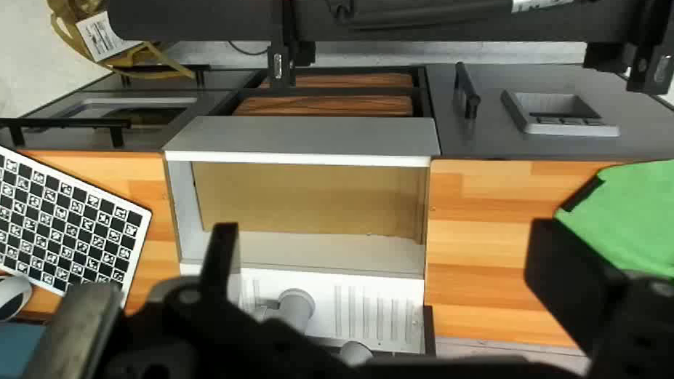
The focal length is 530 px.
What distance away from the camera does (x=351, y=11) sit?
0.415 m

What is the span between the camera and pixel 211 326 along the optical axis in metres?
0.099

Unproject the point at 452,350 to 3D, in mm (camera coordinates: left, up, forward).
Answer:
(-150, -211, 714)

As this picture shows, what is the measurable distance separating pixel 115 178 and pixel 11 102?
39.49 inches

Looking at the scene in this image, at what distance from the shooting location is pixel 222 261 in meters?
0.130

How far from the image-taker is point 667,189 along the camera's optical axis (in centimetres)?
58.3

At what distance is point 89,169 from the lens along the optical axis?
28.35 inches

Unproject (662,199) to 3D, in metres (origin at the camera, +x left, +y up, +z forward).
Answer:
(-0.340, -0.010, 0.588)

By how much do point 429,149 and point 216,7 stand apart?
12.89 inches

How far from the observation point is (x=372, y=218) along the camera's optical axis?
2.544 ft

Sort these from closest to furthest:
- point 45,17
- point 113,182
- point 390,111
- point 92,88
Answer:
point 113,182 → point 390,111 → point 92,88 → point 45,17

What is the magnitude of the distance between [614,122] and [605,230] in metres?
0.194

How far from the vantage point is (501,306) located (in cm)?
69.7

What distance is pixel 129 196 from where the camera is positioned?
731mm

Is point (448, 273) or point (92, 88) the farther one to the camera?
point (92, 88)

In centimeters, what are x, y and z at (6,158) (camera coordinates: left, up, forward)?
(46.8, 4.3, 72.2)

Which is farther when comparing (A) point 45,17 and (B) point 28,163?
(A) point 45,17

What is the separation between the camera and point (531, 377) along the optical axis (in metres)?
0.095

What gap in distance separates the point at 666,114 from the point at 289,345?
83.1 cm

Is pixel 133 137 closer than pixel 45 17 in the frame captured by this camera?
Yes

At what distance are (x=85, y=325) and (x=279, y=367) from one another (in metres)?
0.041

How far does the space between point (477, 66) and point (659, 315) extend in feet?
3.546

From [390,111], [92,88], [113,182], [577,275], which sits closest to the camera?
[577,275]
